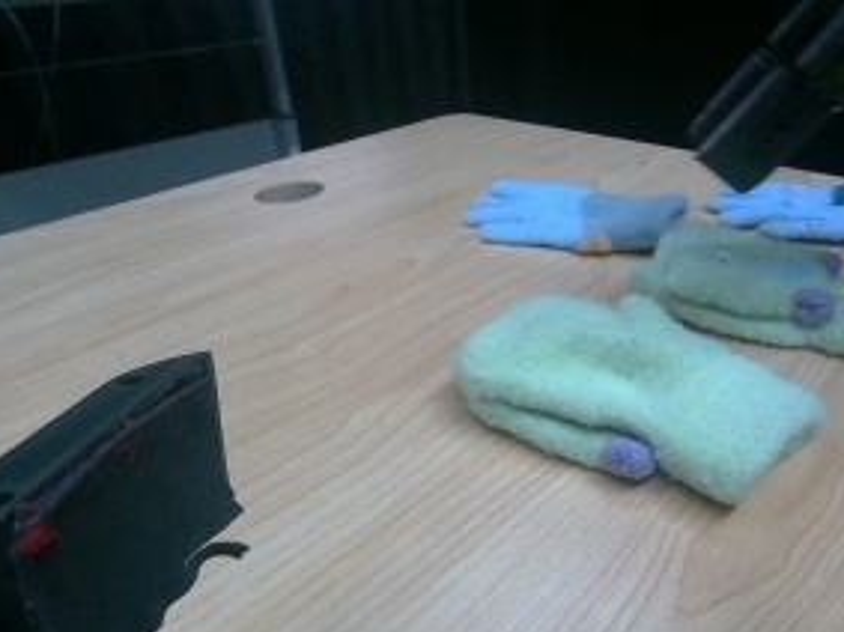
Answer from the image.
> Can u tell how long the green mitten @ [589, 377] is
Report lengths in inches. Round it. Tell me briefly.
The maximum extent of the green mitten @ [589, 377] is roughly 4 inches.
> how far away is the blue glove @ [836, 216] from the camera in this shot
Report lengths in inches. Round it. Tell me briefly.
The distance from the camera to the blue glove @ [836, 216] is 14 inches.
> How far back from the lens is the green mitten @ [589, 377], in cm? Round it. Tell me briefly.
The green mitten @ [589, 377] is at a depth of 21 centimeters.
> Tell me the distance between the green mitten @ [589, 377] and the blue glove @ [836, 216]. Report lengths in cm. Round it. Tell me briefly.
A string stretched from the green mitten @ [589, 377] to the blue glove @ [836, 216] would measure 23 centimeters.
